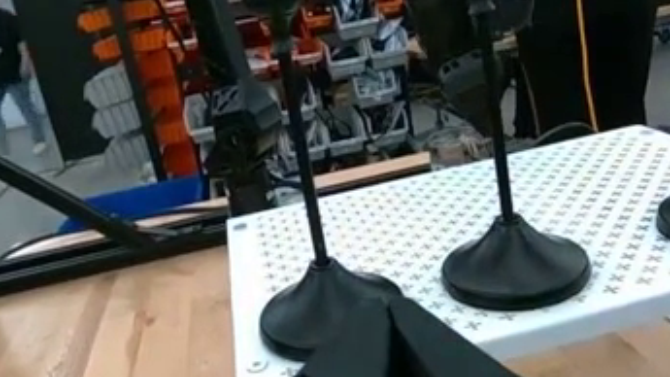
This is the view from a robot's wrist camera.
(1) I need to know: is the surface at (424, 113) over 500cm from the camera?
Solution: Nope
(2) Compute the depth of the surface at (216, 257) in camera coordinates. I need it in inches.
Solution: Approximately 28.7in
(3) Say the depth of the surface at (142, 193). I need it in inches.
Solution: Approximately 101.3in
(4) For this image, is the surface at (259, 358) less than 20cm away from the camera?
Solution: Nope
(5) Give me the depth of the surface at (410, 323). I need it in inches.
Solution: Approximately 3.6in
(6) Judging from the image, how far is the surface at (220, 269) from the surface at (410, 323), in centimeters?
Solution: Approximately 62.4cm
